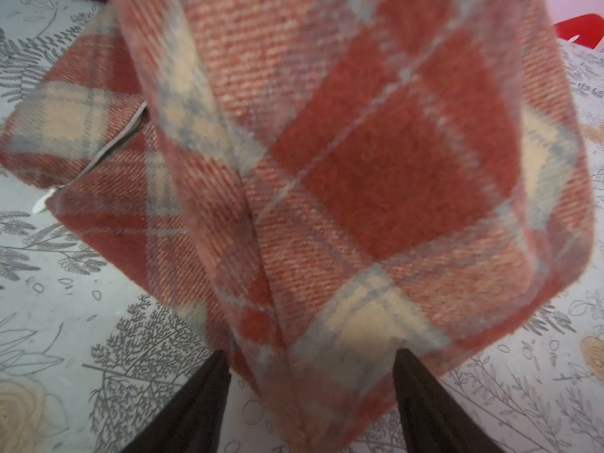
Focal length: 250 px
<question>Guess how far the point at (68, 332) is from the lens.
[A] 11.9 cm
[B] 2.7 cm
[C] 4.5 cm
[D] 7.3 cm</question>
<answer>[A]</answer>
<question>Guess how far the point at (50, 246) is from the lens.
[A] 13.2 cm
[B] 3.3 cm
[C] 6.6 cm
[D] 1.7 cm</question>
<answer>[A]</answer>
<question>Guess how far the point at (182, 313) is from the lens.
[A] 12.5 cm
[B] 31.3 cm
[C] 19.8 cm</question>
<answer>[A]</answer>
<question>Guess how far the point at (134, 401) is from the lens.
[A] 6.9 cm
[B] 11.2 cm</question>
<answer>[B]</answer>
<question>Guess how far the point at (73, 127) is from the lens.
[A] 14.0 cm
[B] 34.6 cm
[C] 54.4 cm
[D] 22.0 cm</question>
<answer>[A]</answer>
